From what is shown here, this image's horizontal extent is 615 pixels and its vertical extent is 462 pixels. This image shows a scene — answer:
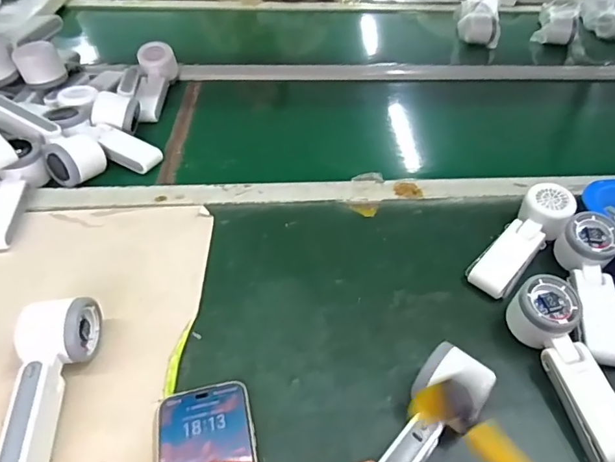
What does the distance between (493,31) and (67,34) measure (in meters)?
0.96

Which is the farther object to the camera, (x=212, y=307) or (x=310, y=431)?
(x=212, y=307)

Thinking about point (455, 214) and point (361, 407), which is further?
point (455, 214)

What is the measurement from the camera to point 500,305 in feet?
1.63

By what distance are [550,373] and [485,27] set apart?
30.96 inches

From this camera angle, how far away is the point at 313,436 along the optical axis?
419 mm

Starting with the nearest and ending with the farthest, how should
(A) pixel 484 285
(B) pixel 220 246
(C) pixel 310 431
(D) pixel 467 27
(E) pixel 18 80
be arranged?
(C) pixel 310 431, (A) pixel 484 285, (B) pixel 220 246, (E) pixel 18 80, (D) pixel 467 27

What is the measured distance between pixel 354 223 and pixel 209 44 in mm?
1240

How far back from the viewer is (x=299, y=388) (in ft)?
1.48

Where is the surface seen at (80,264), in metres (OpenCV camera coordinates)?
(-0.256, 0.037, 0.568)

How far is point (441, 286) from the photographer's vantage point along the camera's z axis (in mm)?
518

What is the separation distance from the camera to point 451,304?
50.3 centimetres

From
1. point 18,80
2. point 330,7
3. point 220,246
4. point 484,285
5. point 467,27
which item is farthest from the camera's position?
point 330,7

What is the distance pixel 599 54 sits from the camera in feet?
3.42

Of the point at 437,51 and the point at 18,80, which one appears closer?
the point at 18,80

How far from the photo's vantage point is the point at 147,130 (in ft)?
2.52

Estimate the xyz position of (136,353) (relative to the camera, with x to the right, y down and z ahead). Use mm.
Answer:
(-162, 117, 477)

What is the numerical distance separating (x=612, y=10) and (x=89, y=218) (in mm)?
1121

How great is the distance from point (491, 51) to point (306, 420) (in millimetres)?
885

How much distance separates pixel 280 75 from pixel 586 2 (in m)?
0.75

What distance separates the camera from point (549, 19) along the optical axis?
972 millimetres

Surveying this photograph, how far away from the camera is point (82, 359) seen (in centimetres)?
45.6

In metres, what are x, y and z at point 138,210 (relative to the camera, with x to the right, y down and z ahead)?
(-0.210, -0.027, 0.618)
